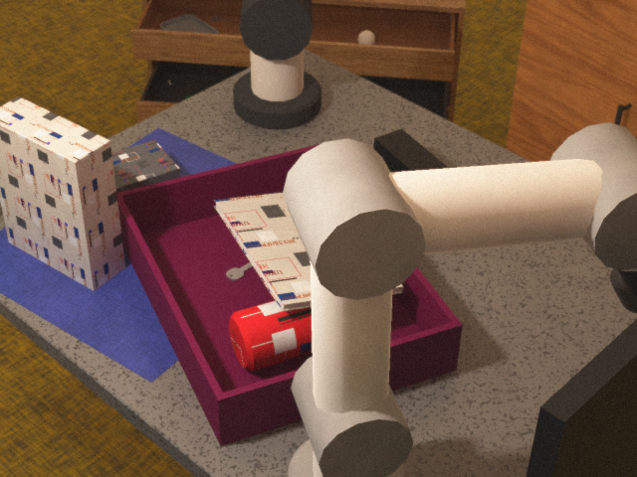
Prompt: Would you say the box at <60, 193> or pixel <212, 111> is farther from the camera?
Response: Pixel <212, 111> is further away.

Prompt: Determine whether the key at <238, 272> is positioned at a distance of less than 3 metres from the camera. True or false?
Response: True.

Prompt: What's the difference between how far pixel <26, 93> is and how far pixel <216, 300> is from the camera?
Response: My estimate is 1.93 metres.

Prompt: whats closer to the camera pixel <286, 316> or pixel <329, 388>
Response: Pixel <329, 388> is the nearer one.

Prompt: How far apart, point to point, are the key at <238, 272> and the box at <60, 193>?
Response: About 0.25 metres, straight-line.

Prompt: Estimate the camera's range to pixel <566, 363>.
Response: Roughly 1.38 metres from the viewpoint.

